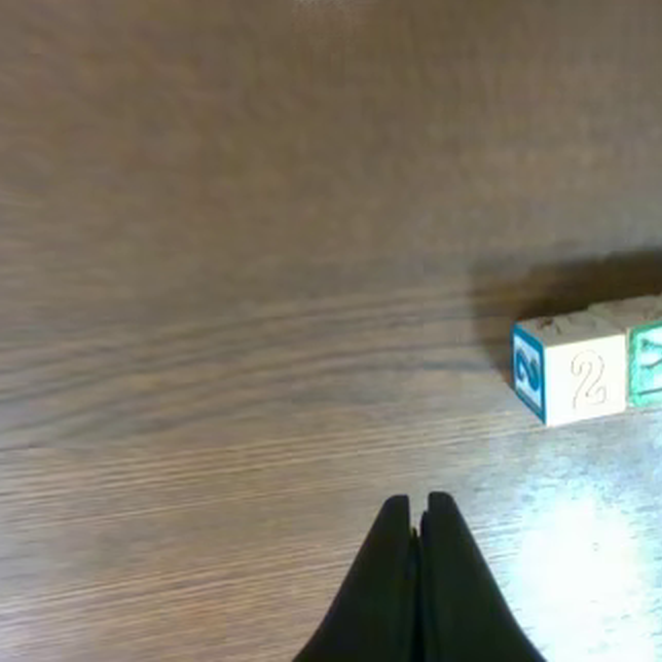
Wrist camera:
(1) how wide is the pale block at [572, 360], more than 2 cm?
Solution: yes
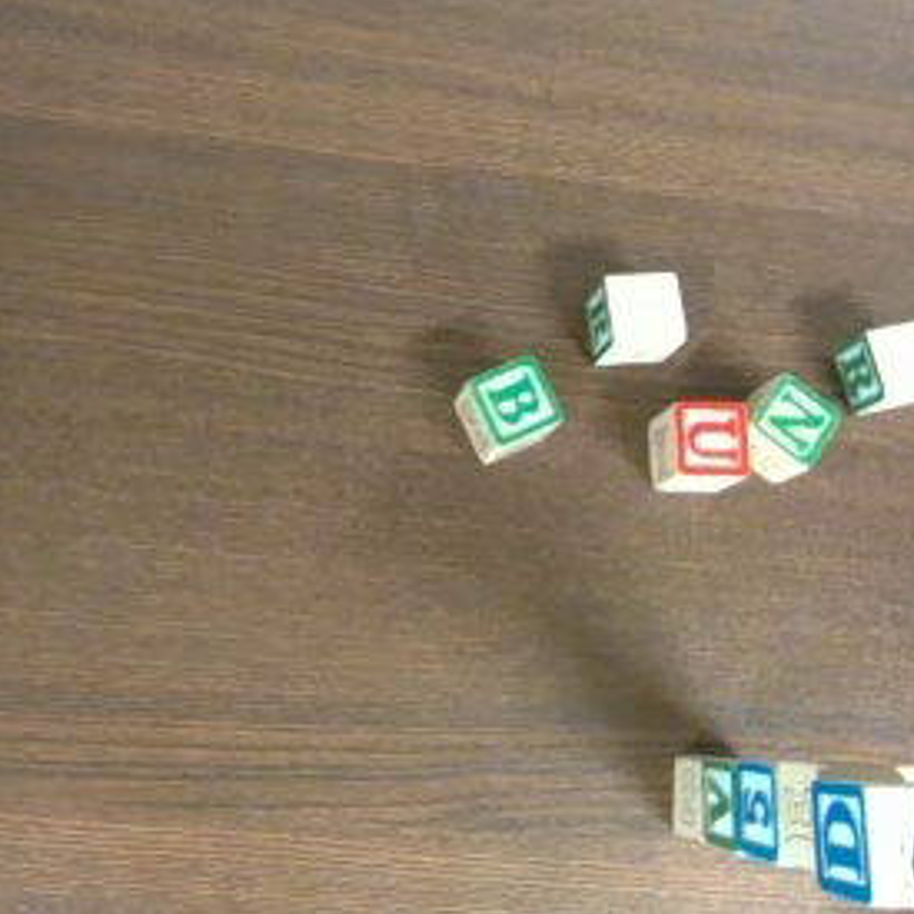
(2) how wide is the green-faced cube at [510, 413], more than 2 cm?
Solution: yes
